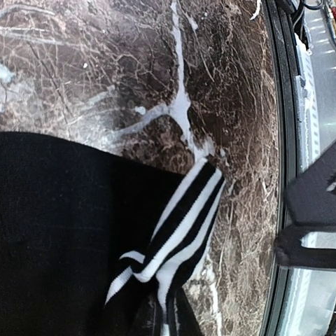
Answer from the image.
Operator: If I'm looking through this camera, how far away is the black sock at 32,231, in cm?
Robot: About 6.8 centimeters.
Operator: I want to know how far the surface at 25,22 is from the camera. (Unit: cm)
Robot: The surface at 25,22 sits about 6.8 centimeters away.
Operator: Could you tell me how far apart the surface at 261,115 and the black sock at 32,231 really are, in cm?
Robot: Somewhere around 16.4 centimeters.
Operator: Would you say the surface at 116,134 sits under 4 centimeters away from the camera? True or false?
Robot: False
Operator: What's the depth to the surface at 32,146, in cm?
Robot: Its depth is about 7.1 centimeters.
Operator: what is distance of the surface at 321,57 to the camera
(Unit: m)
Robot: Around 0.333 meters.
